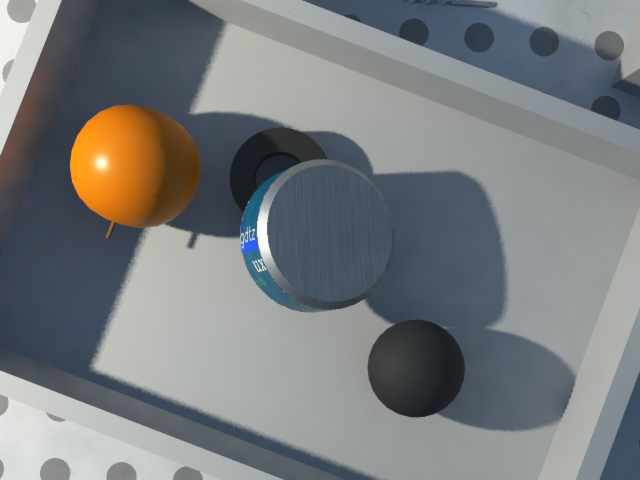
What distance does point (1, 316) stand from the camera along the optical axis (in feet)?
2.136

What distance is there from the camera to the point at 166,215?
605 mm

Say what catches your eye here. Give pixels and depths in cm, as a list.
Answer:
- ball (416, 368): 59.6 cm

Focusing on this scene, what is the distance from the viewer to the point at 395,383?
600 mm

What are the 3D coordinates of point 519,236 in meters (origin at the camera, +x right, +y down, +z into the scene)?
(0.123, -0.002, 0.656)

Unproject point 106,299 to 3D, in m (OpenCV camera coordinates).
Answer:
(-0.131, 0.036, 0.652)

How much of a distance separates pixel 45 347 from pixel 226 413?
0.118 metres

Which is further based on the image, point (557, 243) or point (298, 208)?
point (557, 243)

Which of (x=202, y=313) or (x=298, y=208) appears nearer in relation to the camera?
(x=298, y=208)

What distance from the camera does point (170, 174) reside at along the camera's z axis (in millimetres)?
590

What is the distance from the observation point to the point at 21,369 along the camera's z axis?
605 millimetres

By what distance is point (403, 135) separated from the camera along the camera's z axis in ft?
2.156

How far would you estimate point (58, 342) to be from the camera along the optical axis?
0.651m

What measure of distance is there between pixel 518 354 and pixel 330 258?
144 mm

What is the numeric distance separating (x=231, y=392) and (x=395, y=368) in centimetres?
11.1

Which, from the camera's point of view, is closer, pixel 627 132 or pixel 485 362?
pixel 627 132

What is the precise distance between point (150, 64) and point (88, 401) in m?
0.210

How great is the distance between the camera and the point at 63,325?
0.651 m
